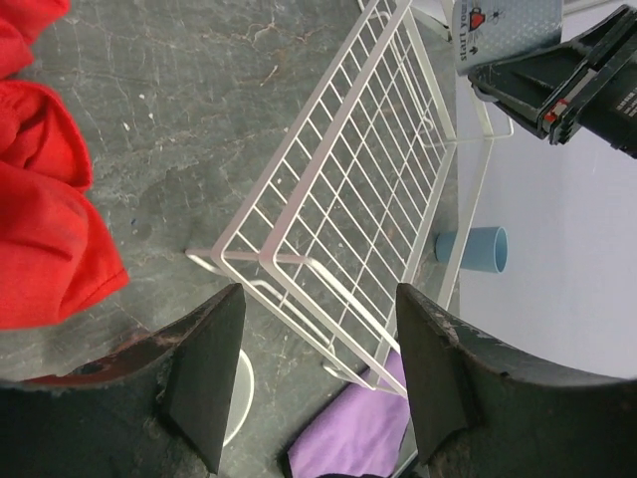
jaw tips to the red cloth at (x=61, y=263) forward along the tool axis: 4 centimeters.
